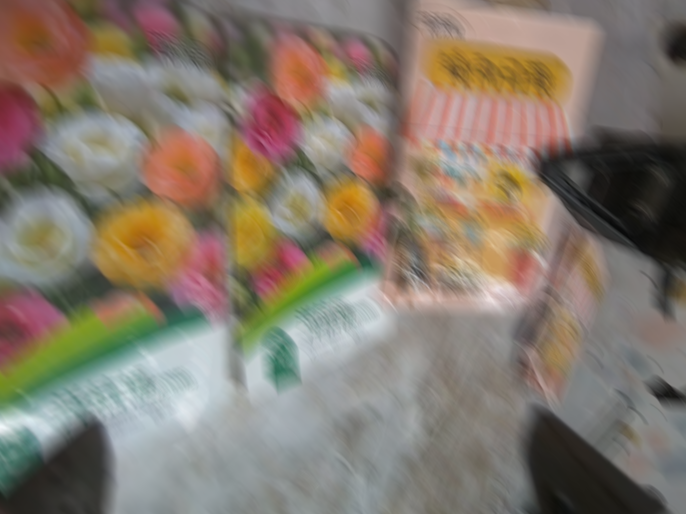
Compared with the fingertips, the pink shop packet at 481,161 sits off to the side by 0.10 metres to the right.
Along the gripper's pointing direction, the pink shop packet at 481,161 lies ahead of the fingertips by 0.17 metres.
